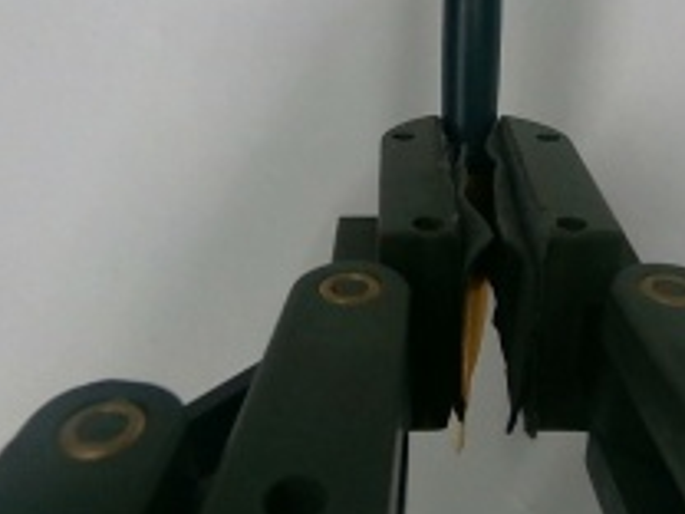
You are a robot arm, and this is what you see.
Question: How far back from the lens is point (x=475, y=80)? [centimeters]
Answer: 9.8

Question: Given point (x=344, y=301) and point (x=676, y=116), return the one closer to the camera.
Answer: point (x=344, y=301)

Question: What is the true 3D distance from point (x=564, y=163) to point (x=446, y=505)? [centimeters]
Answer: 7.5

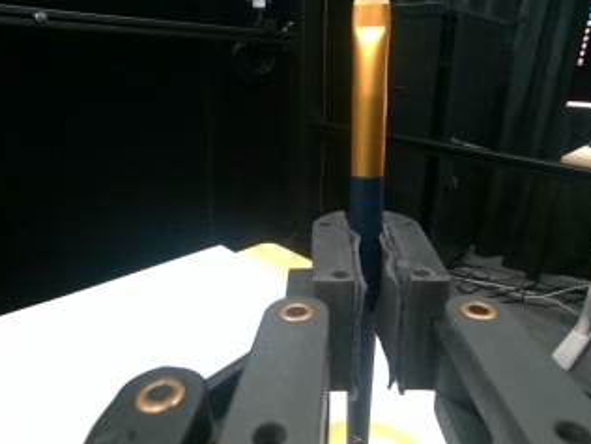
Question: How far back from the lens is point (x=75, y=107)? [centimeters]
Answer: 106.6

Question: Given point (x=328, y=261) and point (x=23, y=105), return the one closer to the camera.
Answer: point (x=328, y=261)

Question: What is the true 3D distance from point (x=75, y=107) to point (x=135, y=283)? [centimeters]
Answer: 70.9

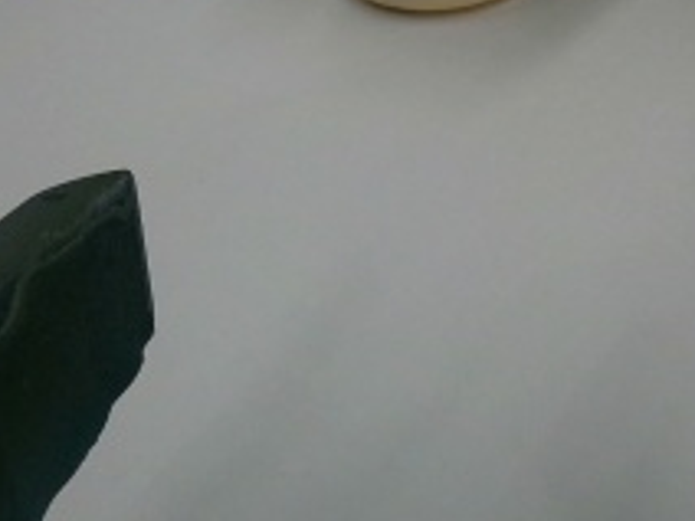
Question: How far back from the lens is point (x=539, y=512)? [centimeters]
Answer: 16.1

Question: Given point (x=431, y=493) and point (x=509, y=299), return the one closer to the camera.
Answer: point (x=431, y=493)

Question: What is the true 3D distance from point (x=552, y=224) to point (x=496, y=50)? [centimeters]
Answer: 10.7

